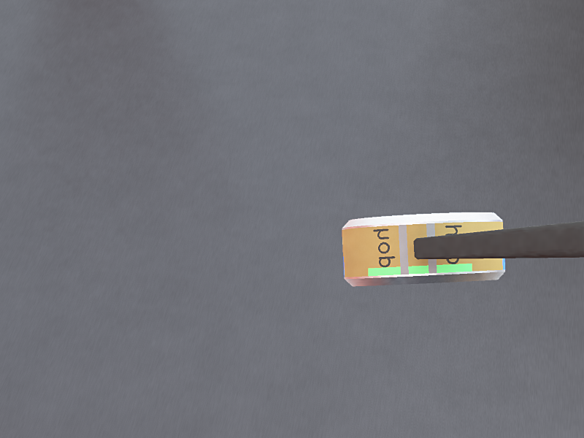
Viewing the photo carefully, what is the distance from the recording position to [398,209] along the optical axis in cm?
232.1

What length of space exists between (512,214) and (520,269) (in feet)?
0.419

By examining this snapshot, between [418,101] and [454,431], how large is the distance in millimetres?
755

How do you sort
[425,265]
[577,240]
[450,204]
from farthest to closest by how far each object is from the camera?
1. [450,204]
2. [425,265]
3. [577,240]

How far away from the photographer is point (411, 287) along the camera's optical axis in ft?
7.161

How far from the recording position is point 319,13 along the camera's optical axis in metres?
2.766

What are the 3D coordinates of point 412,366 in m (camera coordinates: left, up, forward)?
(-0.167, -0.204, 2.058)

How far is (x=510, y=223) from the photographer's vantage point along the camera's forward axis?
7.523 feet

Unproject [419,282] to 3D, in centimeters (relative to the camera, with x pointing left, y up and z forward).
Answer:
(-6.4, -3.2, 74.8)

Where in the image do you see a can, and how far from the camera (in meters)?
[393,250], 0.749 meters

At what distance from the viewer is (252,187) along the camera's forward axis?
236.7cm

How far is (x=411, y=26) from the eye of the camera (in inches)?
107.38

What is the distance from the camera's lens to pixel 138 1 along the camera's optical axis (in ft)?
9.209

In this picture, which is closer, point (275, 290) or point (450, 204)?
point (275, 290)

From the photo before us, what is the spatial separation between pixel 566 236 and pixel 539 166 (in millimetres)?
1735

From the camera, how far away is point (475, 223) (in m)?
0.753

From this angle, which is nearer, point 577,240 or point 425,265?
point 577,240

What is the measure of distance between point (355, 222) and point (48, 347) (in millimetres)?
1388
